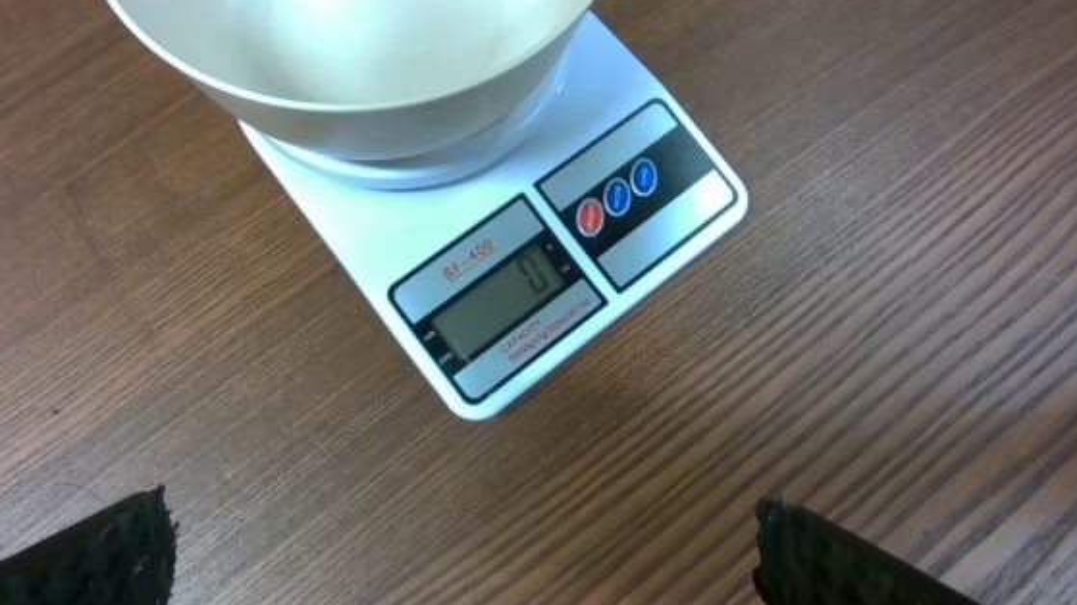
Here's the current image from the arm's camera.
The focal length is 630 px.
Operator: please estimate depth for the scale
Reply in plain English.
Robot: The depth of the scale is 24.9 cm.
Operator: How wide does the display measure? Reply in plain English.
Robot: To grasp the display, the gripper must open about 1.9 cm.
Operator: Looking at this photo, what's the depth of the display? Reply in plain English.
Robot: The depth of the display is 24.5 cm.
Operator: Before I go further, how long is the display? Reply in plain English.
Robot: The estimate for the length of the display is 5.1 cm.
